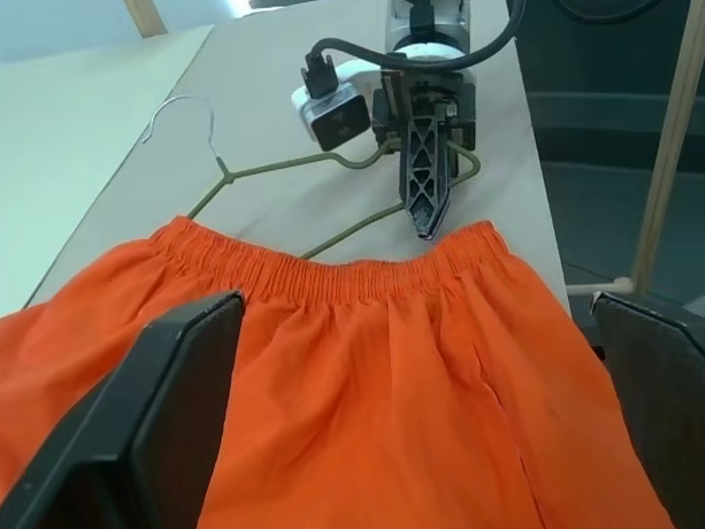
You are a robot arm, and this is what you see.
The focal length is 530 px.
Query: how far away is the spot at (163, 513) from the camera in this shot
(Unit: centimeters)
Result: roughly 6.7cm
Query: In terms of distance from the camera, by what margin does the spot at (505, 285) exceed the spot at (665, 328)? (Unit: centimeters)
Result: roughly 21.6cm
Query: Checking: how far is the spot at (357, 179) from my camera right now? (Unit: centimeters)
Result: roughly 42.4cm
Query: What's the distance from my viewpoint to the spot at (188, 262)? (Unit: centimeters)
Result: roughly 35.5cm
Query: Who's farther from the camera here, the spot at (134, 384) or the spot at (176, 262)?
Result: the spot at (176, 262)
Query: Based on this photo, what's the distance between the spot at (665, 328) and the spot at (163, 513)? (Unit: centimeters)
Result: roughly 7.6cm
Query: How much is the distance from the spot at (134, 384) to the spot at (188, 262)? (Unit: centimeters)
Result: roughly 29.9cm
